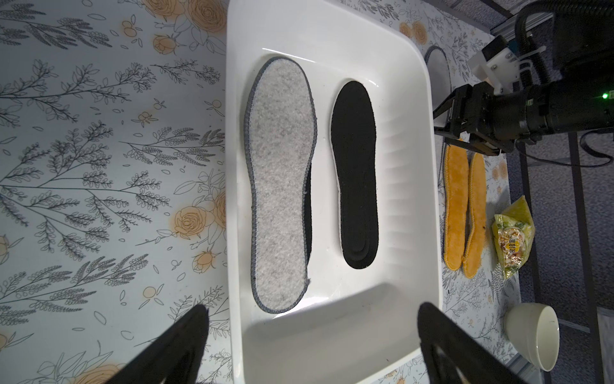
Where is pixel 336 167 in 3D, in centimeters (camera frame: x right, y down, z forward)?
(3.3, -2.7, 27.0)

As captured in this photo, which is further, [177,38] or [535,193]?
[535,193]

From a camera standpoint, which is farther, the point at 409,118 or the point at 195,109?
the point at 409,118

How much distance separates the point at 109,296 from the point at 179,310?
0.180ft

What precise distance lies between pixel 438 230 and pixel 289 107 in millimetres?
228

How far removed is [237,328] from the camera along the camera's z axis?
155 mm

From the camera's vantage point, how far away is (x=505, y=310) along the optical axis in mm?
476

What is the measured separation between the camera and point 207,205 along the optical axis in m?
0.216

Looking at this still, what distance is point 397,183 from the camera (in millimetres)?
315

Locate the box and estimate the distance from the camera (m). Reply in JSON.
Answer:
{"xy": [409, 186], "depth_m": 0.301}

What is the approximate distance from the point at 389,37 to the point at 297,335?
341 mm

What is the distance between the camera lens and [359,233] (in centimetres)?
28.5

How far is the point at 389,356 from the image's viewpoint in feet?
0.767

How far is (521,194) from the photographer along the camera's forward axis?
1.784ft

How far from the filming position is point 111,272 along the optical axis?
0.590ft

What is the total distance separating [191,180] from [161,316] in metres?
0.119

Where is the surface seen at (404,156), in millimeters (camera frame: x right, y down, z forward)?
(133, -45, 305)

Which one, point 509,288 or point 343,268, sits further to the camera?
point 509,288
